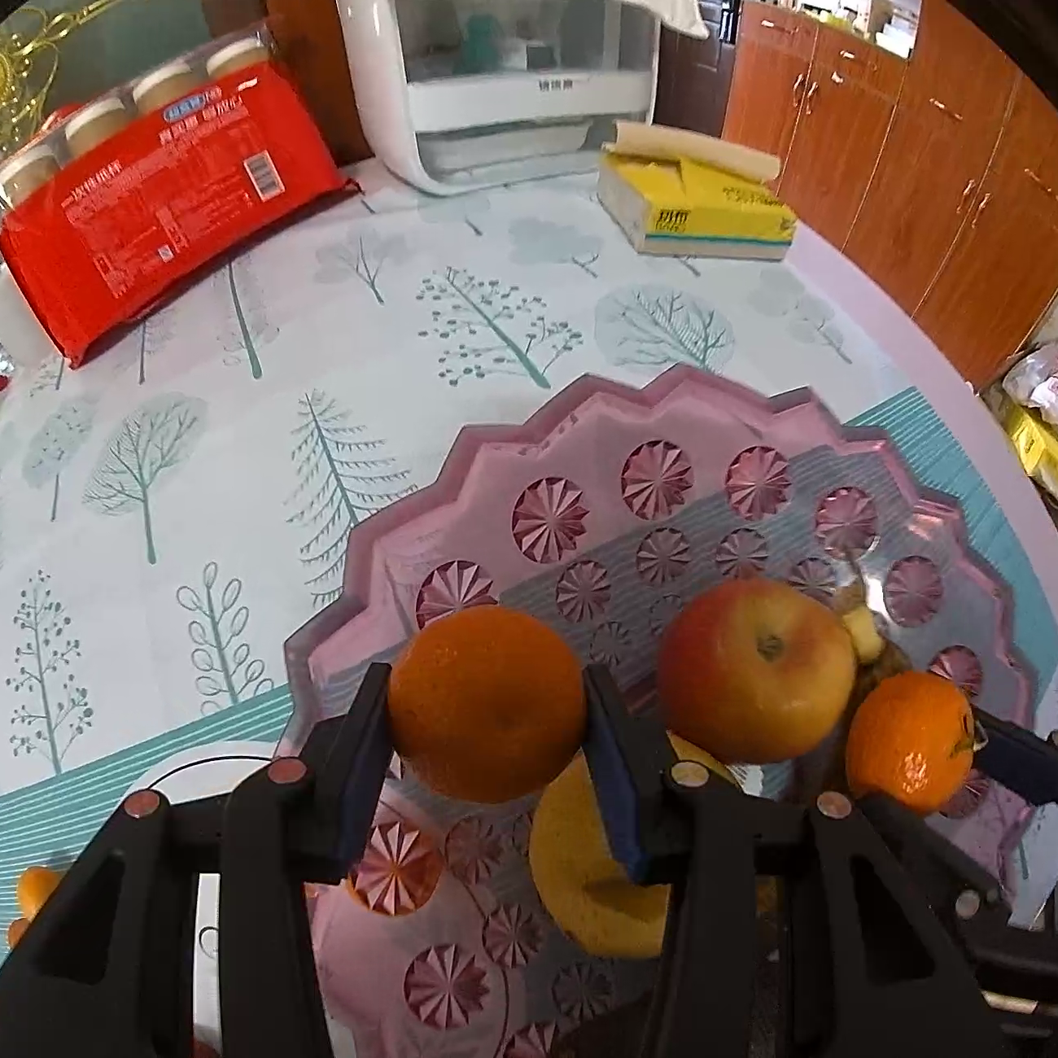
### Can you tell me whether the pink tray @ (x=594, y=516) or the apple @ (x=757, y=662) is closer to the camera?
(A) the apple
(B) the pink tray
(A)

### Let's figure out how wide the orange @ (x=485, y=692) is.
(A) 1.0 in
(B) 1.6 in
(B)

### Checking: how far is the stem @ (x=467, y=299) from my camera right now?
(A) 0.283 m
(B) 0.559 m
(A)

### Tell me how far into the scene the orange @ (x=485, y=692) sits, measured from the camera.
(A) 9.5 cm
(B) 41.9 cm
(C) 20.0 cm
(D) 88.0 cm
(A)

